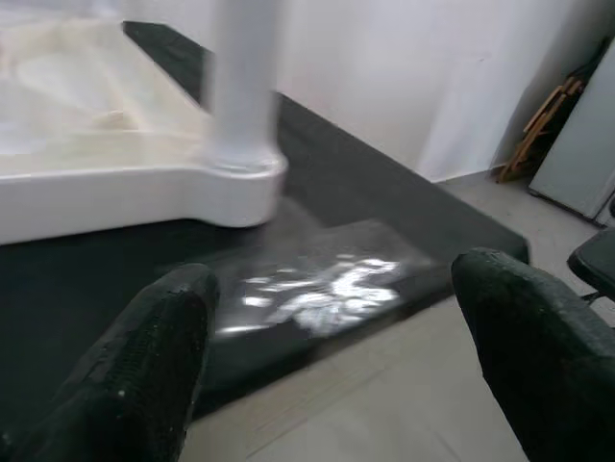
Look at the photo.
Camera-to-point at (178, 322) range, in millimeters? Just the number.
75

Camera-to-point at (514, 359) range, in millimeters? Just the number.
70

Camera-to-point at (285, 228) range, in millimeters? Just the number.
307

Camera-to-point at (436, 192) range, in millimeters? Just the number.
426

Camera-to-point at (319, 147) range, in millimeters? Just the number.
460

